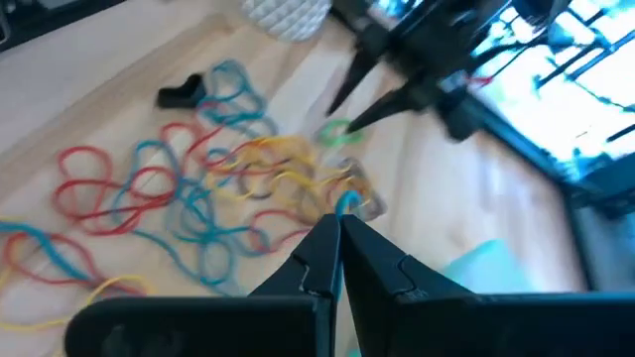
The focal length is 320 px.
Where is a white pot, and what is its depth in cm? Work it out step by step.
Position in the image: (290, 19)
Edges: (252, 20), (323, 20)
Apparent span = 323 - 252 = 71 px
True span ≈ 9.9 cm
Distance from the camera = focal length · true span / apparent span = 320 · 9.9 / 71 = 44.6 cm
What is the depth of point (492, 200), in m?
0.493
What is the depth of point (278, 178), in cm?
31.8
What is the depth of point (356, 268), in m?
0.085
